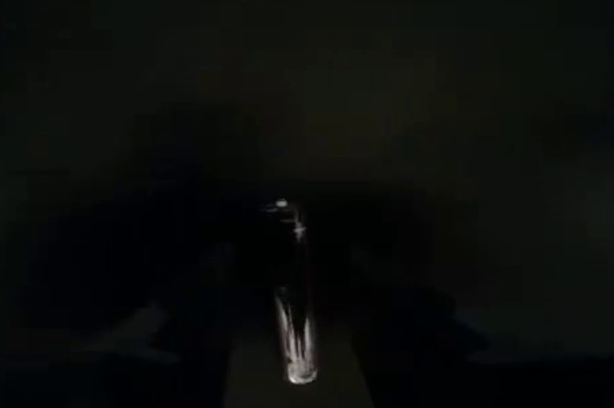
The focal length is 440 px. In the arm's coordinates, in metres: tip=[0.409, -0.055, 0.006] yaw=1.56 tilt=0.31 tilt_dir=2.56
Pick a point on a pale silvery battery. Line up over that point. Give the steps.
Pale silvery battery: at (297, 332)
Spot straight below the gripper: (285, 264)
Offset right in the image ≈ 0.002 m
Offset up in the image ≈ -0.016 m
Image right, in the arm's axes = (cos(yaw), sin(yaw)) = (cos(1.56), sin(1.56)) = (0.011, 1.000)
Image up, in the arm's axes = (-sin(yaw), cos(yaw)) = (-1.000, 0.011)
Move = offset right * image right + offset up * image up = 0.002 * (0.011, 1.000) + (-0.016) * (-1.000, 0.011) = (0.016, 0.002) m
New position = tip + move = (0.409, -0.055) + (0.016, 0.002) = (0.425, -0.053) m
Distance to move = sqrt(0.016^2 + 0.002^2) = 0.016 m
Lined up before the move (within 0.02 m)? 0.016 < 0.02, so yes
